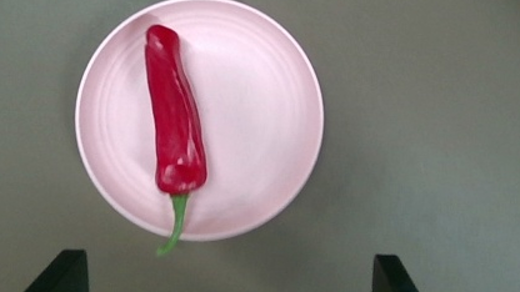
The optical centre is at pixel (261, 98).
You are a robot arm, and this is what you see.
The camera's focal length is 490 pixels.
Query: Please provide the x, y, z coordinates, in inches, of the red chili in a frame centered at the closed fingertips of the gripper and aligned with the camera (x right, y down, z forward).
Result: (-2.2, -2.0, 8.2)
